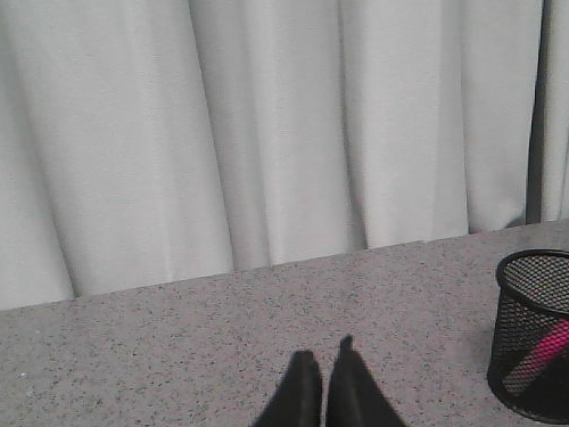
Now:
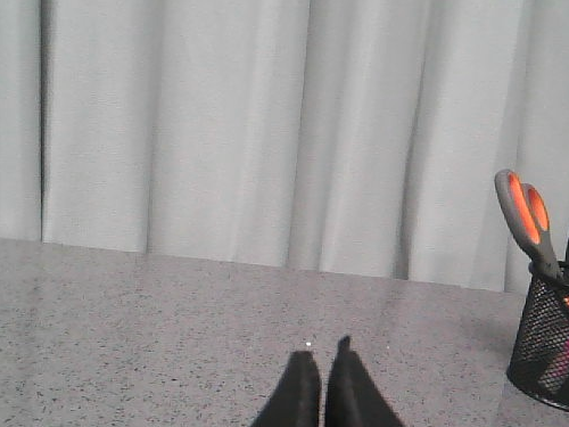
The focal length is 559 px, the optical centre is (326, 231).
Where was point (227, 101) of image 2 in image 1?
[116, 108]
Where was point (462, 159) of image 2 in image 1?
[403, 111]
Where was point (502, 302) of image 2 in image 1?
[469, 253]
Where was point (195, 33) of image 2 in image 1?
[51, 32]
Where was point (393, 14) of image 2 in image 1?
out of view
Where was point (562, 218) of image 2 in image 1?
[520, 140]
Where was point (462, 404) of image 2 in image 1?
out of view
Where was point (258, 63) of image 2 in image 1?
[139, 62]
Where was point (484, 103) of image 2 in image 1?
[417, 42]
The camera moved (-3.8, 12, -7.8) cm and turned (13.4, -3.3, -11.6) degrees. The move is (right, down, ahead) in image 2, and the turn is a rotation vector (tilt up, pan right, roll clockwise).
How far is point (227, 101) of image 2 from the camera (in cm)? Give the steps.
In image 1: (116, 108)
Lens distortion: small
Corrected for the turn = (116, 108) rotated by (-13.4, 3.3, 11.6) degrees = (172, 206)
Parallax in y = 206 − 101 = 105 px
Pixels from centre = 206 − 231 = -25 px
Depth = (focal length × move down − pixels from centre × move ahead) / parallax = (559 × 12 − (-25) × (-7.8)) / 105 = (6708 − 195) / 105 = 6513 / 105 = 62.0 cm
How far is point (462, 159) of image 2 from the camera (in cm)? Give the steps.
In image 1: (403, 111)
Lens distortion: small
Corrected for the turn = (403, 111) rotated by (-13.4, 3.3, 11.6) degrees = (444, 263)
Parallax in y = 263 − 159 = 104 px
Pixels from centre = 263 − 231 = 32 px
Depth = (focal length × move down − pixels from centre × move ahead) / parallax = (559 × 12 − 32 × (-7.8)) / 104 = (6708 − (-249.6)) / 104 = 6957.6 / 104 = 66.9 cm
